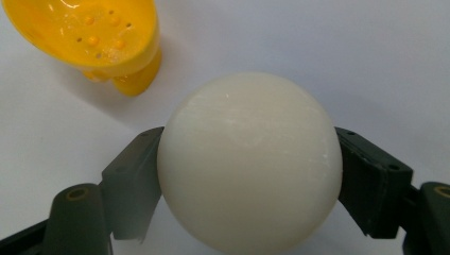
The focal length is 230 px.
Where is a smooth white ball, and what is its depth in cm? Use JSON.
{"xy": [251, 160], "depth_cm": 7.1}
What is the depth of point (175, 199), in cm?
7.7
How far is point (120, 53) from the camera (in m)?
0.149
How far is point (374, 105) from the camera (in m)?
0.158
